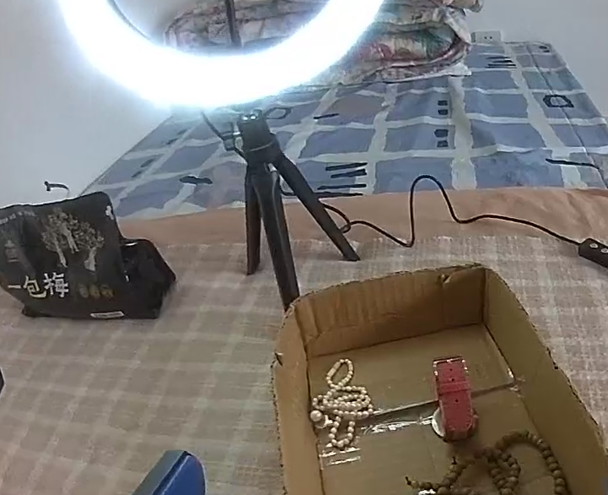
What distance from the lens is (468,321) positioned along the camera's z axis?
417 mm

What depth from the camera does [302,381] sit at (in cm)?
39.4

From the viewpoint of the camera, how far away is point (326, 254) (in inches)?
22.36

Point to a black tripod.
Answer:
(263, 220)

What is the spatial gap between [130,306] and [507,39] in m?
1.422

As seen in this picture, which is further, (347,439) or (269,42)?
(269,42)

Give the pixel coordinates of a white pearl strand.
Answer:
(341, 399)

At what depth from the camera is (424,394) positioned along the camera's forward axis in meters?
0.367

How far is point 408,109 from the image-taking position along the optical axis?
974mm

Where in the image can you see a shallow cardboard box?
(571,397)

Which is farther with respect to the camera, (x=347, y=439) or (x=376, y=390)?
(x=376, y=390)

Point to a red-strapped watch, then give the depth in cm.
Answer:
(454,397), 30.1 cm

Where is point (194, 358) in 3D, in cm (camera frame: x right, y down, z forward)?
(-10.4, 10.0, 46.9)

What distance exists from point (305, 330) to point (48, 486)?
264 mm

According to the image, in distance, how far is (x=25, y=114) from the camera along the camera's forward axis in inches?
33.47

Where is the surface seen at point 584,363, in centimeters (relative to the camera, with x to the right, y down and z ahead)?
(21.8, 8.9, 35.7)

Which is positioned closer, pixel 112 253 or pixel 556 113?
pixel 112 253

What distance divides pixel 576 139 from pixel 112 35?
0.707 m

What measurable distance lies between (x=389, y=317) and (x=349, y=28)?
229mm

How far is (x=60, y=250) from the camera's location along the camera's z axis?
53.5 cm

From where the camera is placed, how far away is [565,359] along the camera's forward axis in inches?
14.39
